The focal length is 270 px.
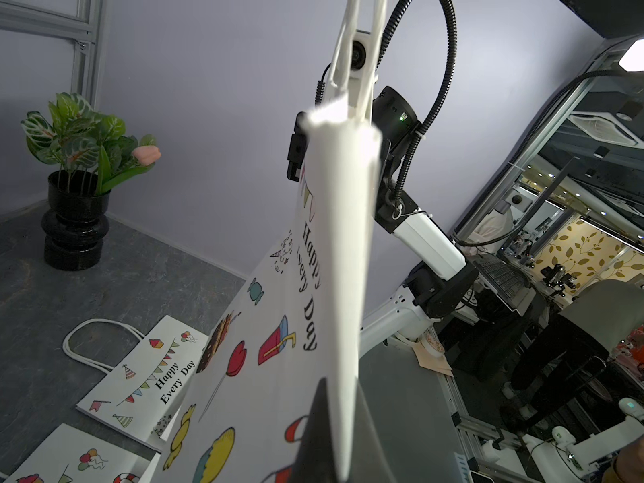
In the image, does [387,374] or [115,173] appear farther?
[387,374]

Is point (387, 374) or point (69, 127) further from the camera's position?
point (387, 374)

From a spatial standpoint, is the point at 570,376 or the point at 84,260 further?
the point at 570,376

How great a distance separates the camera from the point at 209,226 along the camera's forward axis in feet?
2.568

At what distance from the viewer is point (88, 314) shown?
54.3 cm

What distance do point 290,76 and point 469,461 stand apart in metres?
1.014

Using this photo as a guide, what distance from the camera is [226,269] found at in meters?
0.822

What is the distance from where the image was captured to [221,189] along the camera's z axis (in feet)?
2.426

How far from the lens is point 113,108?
67.4cm

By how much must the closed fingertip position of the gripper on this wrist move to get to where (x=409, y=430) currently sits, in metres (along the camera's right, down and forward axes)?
(0.223, 0.407, 0.600)

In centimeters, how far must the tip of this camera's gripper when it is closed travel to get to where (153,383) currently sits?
54.4

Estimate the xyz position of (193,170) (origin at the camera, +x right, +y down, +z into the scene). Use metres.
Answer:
(-0.335, -0.175, 0.722)

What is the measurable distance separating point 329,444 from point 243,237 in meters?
0.766

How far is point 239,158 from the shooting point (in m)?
0.706

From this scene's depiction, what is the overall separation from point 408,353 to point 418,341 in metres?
0.088

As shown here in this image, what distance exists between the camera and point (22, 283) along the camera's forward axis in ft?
1.744

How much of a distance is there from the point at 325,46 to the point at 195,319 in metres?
0.657

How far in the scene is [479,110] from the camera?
2.128ft

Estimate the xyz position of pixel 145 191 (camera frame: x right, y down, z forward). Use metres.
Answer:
(-0.475, -0.126, 0.748)

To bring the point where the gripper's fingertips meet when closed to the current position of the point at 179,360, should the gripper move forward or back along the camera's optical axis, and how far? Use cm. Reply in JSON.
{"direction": "forward", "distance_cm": 45.7}

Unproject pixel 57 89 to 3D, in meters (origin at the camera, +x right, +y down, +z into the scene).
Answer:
(-0.581, -0.313, 0.613)

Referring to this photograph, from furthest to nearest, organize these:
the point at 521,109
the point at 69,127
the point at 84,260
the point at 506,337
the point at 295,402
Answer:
the point at 506,337
the point at 521,109
the point at 84,260
the point at 69,127
the point at 295,402

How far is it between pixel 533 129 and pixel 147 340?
98.1cm

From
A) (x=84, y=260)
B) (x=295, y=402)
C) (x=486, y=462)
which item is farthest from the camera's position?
(x=486, y=462)

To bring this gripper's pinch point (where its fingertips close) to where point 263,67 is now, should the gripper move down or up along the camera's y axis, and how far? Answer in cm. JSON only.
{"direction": "up", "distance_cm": 42.6}

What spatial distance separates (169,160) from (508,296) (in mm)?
941

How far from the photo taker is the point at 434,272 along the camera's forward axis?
477mm
